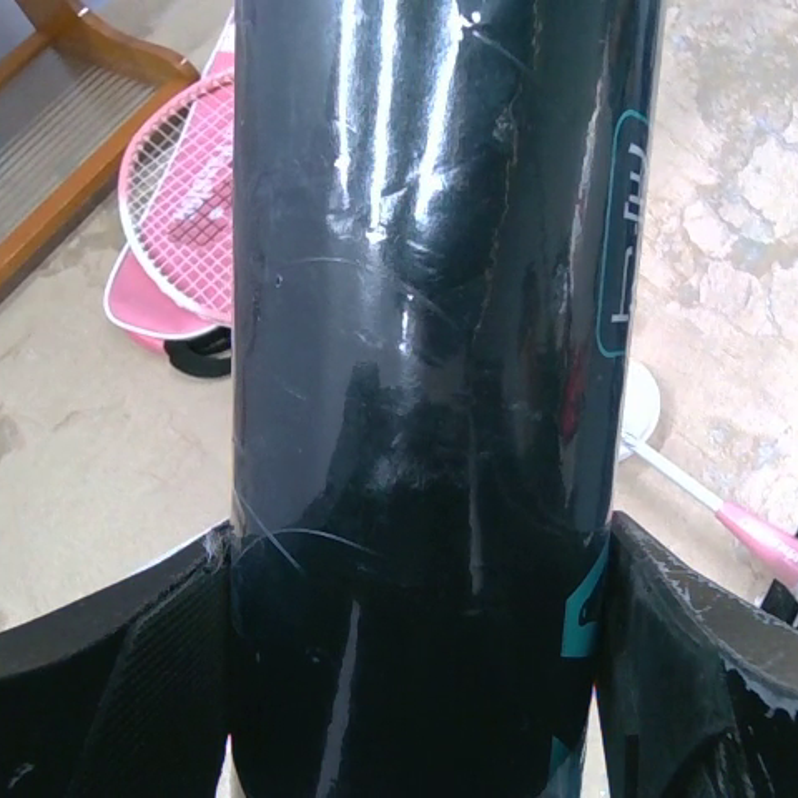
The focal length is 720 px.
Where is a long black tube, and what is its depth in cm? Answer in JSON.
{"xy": [444, 115], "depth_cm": 8.6}
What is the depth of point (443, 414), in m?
0.094
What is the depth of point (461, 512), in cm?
9.7
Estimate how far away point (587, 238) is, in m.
0.096
